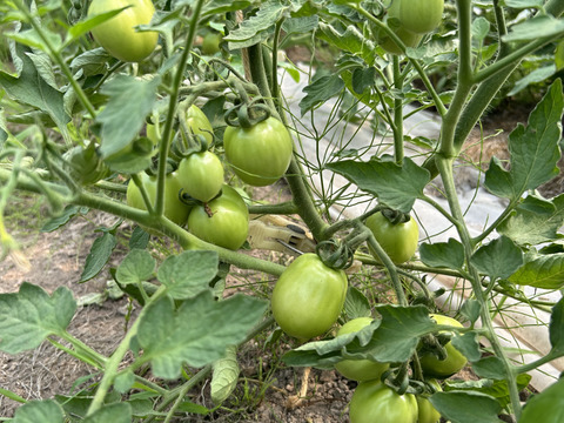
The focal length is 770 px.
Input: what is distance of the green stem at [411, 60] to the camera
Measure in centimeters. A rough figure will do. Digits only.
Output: 60
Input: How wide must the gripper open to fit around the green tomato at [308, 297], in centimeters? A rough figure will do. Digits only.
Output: 6
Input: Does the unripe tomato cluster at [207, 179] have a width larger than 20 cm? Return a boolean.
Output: false
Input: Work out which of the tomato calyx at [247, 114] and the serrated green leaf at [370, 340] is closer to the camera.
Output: serrated green leaf
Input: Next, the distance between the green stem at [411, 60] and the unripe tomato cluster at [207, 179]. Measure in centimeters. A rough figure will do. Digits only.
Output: 18
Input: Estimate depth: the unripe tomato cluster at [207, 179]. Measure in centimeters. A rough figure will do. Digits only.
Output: 61
